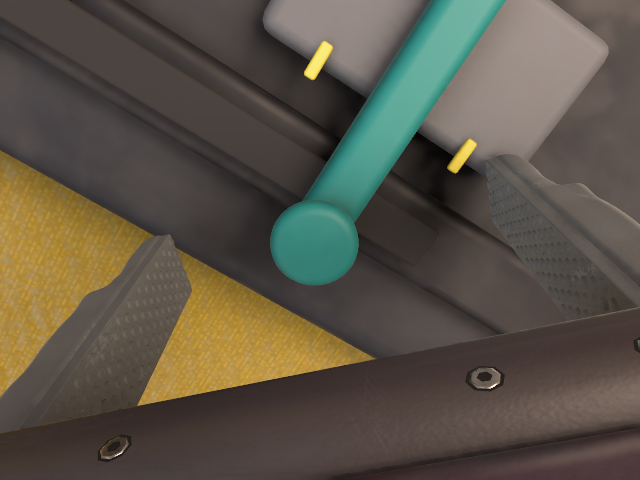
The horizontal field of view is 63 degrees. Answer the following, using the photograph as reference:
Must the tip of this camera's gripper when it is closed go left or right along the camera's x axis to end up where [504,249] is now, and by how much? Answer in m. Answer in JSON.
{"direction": "right", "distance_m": 0.065}

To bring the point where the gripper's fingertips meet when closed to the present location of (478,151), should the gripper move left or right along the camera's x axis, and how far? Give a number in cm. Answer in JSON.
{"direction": "right", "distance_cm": 4.9}

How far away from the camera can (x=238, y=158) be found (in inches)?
6.99

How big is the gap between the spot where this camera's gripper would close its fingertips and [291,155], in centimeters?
2.9

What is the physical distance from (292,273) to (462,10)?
91 mm

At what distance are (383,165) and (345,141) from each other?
0.046 feet

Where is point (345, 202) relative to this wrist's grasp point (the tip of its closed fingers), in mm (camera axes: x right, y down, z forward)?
(4, -8, -19)

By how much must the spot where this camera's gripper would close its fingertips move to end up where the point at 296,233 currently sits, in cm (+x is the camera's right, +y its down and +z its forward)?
(-1.1, 0.2, -2.4)

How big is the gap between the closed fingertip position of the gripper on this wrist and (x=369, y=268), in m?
0.033

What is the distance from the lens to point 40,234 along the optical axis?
0.253 meters

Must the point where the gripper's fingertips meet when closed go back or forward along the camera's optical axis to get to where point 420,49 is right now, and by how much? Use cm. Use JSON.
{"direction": "back", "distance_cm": 3.4}

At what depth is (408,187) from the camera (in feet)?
0.621

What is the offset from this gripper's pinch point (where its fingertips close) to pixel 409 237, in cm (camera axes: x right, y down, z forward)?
(2.8, 0.3, 0.2)

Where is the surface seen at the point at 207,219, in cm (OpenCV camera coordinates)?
(-4.3, -0.8, 20.3)

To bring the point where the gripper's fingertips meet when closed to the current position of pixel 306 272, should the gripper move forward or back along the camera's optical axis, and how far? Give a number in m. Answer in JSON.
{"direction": "back", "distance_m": 0.020}

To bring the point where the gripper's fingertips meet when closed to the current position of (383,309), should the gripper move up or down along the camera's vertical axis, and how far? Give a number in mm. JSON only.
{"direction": "down", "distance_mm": 33}

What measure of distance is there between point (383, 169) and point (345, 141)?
1.5 cm

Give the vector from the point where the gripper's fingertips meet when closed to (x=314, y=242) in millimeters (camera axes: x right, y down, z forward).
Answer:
(-5, 5, -23)

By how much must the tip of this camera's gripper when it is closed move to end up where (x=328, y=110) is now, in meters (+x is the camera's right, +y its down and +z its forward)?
(-0.001, -0.043, 0.004)

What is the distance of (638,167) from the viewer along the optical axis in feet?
0.646
